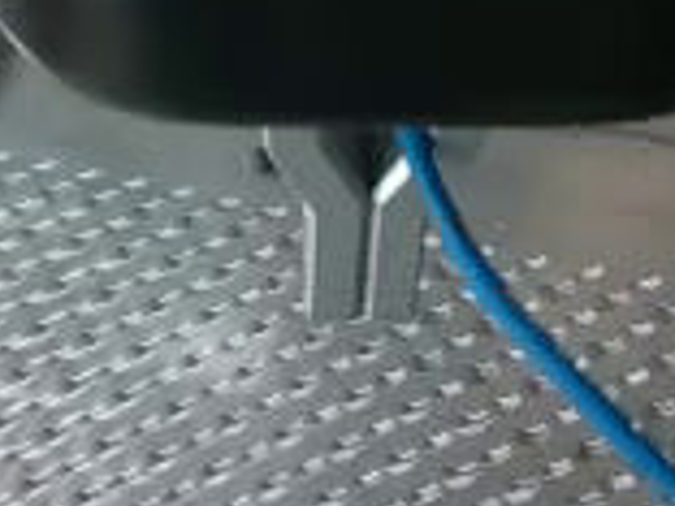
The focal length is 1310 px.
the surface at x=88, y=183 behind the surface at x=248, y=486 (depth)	75 mm.
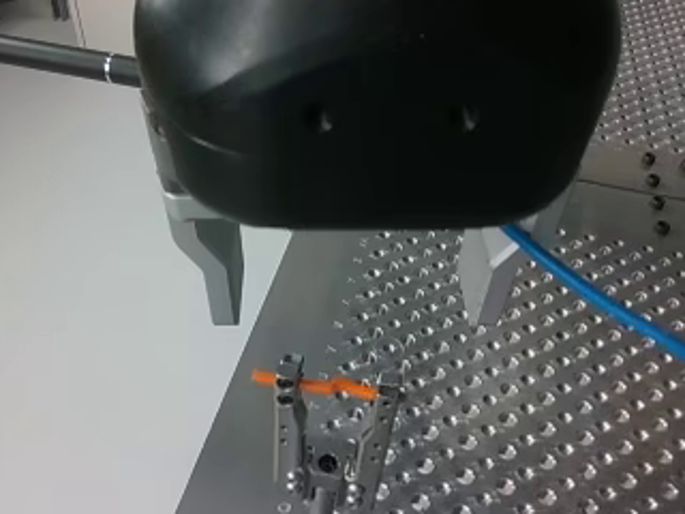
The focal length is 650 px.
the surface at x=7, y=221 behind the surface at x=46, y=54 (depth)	778 mm.
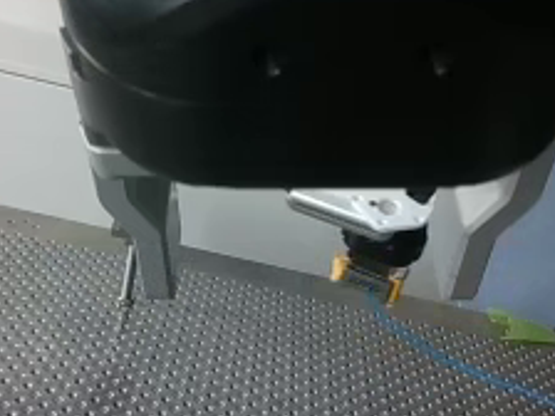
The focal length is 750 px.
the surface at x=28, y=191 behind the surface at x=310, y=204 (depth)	841 mm.
